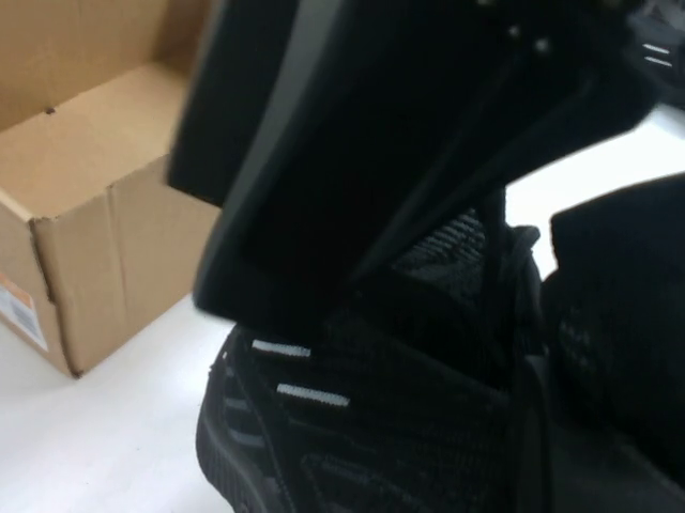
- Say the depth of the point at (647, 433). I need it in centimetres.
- 9.3cm
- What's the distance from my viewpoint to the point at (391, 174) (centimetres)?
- 8.9cm
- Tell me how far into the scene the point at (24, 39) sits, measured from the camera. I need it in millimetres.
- 453mm
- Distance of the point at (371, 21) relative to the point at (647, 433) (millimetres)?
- 68mm
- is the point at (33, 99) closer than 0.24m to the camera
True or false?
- False
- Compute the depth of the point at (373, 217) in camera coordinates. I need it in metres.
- 0.094m
